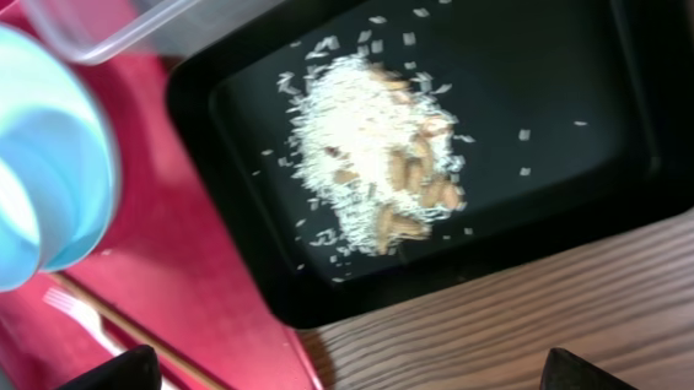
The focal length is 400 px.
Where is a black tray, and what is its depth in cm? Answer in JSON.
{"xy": [552, 63], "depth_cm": 23.2}
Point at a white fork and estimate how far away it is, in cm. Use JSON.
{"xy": [74, 307], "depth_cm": 34.9}
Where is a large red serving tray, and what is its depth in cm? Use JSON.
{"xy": [163, 269], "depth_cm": 32.5}
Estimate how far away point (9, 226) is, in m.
0.334
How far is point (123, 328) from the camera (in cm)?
34.6
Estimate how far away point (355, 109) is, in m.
0.256
